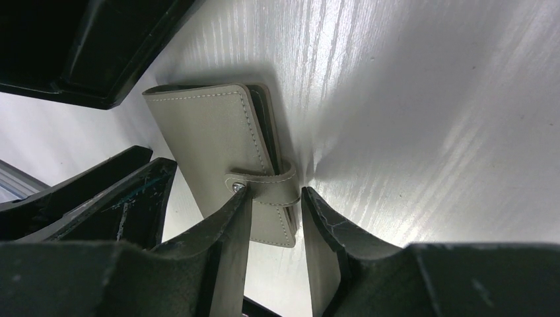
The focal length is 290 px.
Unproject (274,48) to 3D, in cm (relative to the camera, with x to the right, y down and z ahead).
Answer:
(-0.2, -4.7, 12.1)

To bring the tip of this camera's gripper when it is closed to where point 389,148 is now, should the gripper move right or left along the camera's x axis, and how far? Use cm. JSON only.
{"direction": "right", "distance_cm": 4.9}

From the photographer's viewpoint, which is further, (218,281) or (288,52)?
(288,52)

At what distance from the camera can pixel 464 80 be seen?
0.312ft

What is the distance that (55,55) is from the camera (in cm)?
12.0

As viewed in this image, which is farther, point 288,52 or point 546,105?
point 288,52

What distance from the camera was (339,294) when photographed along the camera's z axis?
0.199ft

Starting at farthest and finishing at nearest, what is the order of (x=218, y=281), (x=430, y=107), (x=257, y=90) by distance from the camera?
(x=257, y=90) → (x=430, y=107) → (x=218, y=281)

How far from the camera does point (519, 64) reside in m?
0.086

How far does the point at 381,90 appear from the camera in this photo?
0.110 meters

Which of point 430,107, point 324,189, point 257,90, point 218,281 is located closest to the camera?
point 218,281

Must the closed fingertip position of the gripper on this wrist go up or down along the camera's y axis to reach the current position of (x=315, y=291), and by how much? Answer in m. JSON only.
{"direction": "down", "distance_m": 0.030}

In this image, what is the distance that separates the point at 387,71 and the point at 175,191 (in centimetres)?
18.6

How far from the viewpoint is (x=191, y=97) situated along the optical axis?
13.8 cm

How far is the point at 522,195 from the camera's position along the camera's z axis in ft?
0.350

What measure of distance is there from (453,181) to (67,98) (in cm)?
17.8

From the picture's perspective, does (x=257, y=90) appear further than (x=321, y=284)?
Yes

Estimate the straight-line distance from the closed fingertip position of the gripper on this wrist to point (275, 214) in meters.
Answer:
0.021

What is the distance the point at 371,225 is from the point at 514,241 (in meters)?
0.060

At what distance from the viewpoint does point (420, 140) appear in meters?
0.113

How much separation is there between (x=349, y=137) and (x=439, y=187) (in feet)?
0.141

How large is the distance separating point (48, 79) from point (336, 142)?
135 millimetres

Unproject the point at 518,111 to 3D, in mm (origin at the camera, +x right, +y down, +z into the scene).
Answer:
(79, -16, 93)

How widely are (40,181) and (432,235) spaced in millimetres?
514

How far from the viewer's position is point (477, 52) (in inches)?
3.51

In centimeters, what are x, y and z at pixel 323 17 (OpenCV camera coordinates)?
(1.7, -5.2, 10.5)

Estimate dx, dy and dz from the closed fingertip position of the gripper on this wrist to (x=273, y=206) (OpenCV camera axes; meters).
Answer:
(-0.002, 0.010, 0.011)
